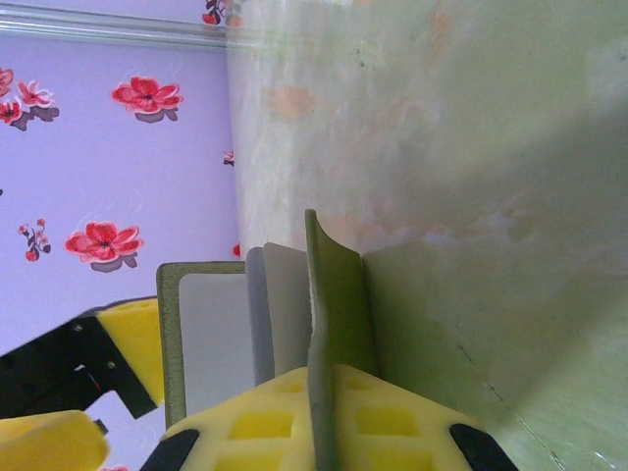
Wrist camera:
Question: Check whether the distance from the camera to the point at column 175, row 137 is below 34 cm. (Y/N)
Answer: N.

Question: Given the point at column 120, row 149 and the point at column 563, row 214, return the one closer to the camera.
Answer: The point at column 563, row 214.

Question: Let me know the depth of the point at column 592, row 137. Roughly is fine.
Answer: 7 cm.

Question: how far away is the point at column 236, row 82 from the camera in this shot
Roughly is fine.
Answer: 54 cm.

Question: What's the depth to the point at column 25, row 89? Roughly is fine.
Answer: 64 cm.

